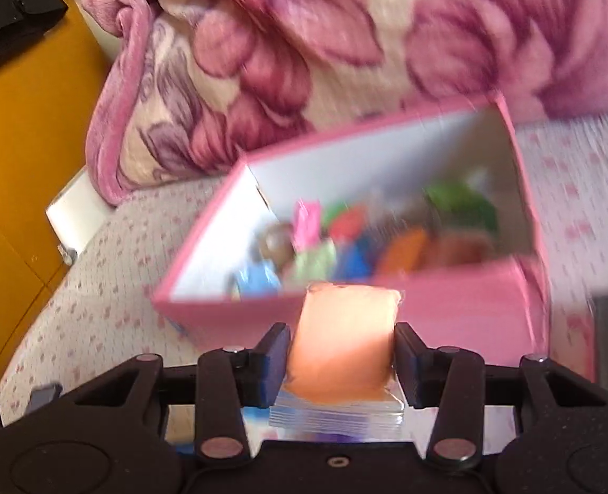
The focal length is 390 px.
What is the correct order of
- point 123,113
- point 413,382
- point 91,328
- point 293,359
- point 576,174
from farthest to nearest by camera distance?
point 123,113 → point 91,328 → point 576,174 → point 293,359 → point 413,382

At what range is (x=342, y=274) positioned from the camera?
0.954ft

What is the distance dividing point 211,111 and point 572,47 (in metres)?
0.515

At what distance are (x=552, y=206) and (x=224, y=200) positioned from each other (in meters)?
0.305

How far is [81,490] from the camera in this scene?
43 millimetres

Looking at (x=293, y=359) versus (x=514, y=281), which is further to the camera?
(x=514, y=281)

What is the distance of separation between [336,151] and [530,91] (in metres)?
0.227

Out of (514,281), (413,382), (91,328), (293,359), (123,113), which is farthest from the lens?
(123,113)

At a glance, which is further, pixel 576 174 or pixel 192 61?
pixel 192 61

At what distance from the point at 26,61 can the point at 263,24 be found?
981 mm

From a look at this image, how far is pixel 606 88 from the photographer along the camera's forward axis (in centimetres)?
31.0

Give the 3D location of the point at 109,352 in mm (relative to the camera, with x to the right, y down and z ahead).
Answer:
(-244, 129, 435)

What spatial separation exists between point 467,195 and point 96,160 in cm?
76.2

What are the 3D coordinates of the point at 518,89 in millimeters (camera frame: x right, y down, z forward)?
(229, -172, 355)

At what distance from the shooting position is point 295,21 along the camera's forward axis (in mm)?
431

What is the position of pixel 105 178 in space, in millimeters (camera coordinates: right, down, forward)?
(-436, -147, 771)

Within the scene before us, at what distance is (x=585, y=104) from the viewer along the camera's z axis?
338 millimetres

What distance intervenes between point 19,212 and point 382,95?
3.489 feet

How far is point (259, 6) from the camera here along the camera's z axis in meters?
0.450

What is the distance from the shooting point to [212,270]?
1.109ft

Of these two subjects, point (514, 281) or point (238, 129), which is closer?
point (514, 281)

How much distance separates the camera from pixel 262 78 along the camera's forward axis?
504 millimetres

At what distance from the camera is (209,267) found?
1.101ft
